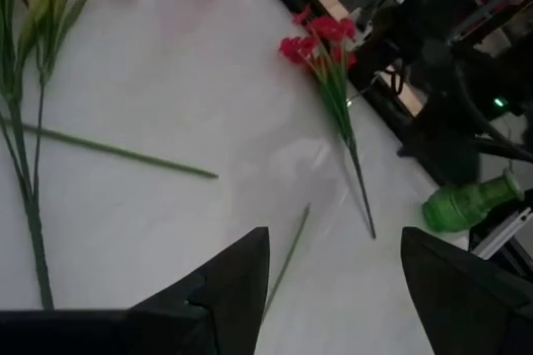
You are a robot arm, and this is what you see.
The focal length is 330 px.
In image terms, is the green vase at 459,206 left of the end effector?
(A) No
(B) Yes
(A) No
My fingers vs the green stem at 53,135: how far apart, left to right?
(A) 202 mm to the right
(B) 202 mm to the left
(B) 202 mm to the left
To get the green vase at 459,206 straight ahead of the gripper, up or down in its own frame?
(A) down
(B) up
(A) down
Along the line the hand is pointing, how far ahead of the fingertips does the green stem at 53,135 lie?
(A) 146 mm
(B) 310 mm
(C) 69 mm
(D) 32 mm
(A) 146 mm
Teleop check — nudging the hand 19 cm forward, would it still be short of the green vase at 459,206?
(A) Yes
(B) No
(A) Yes
